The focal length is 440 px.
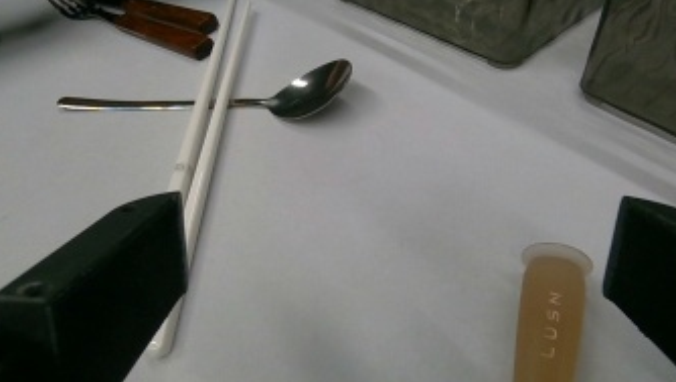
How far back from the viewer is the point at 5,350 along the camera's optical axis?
5.7cm

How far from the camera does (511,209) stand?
6.55 inches

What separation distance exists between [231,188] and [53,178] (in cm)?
10.0

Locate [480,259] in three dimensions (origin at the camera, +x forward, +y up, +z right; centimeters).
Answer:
(15.5, -2.4, 5.0)

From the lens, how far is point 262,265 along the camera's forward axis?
0.555 ft

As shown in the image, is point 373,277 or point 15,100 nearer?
point 373,277

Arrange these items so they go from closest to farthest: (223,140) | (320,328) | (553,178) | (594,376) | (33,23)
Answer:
(594,376), (320,328), (553,178), (223,140), (33,23)

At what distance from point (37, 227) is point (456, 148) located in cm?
19.3

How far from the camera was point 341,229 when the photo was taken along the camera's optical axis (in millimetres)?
174

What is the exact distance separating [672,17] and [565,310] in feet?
0.38

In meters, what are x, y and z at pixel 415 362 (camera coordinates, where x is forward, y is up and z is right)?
(0.136, -0.053, 0.024)

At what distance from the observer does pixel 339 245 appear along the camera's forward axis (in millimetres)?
169

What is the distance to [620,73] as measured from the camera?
180mm

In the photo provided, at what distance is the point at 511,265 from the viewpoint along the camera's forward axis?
5.95 inches

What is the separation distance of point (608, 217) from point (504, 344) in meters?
0.06

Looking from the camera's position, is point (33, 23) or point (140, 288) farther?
point (33, 23)

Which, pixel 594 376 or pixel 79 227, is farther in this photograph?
pixel 79 227

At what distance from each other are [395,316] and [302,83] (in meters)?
0.12

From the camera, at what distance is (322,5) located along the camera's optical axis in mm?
303

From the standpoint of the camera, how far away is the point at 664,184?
162mm

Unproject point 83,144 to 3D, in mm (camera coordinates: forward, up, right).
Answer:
(241, 25, -138)

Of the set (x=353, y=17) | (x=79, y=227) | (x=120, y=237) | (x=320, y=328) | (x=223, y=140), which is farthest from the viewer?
(x=353, y=17)

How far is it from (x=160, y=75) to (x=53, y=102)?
0.225ft
